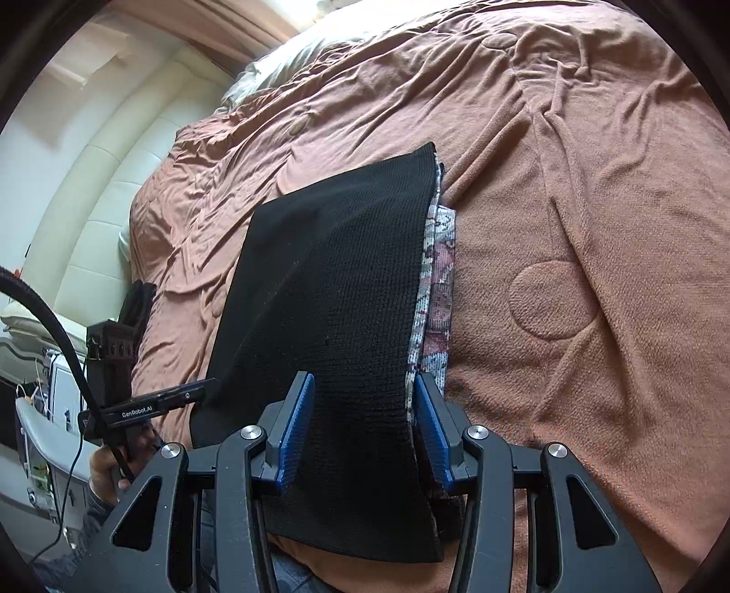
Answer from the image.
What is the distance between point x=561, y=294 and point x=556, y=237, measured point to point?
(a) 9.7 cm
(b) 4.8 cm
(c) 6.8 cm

(b) 4.8 cm

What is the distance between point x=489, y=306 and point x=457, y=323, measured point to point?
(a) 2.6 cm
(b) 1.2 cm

(a) 2.6 cm

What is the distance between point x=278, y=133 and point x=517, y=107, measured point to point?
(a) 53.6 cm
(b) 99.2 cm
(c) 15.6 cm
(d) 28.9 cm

(a) 53.6 cm

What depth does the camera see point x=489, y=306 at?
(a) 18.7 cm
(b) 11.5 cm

(a) 18.7 cm

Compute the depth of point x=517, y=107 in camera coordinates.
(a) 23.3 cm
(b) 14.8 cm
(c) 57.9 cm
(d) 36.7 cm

(a) 23.3 cm

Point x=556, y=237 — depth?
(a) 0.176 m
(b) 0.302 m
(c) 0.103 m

(a) 0.176 m

